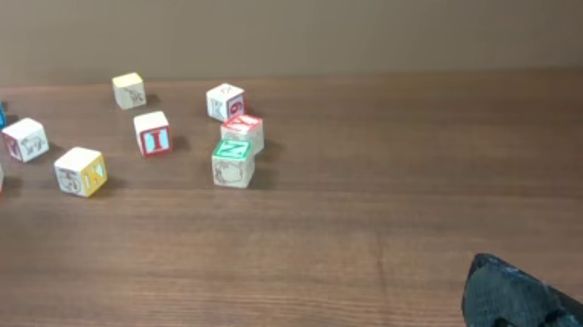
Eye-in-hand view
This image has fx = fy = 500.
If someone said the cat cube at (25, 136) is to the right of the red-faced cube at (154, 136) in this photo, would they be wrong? yes
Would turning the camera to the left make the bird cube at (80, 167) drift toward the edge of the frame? no
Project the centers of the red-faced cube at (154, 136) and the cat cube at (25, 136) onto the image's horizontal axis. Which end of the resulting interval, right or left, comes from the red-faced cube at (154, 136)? right
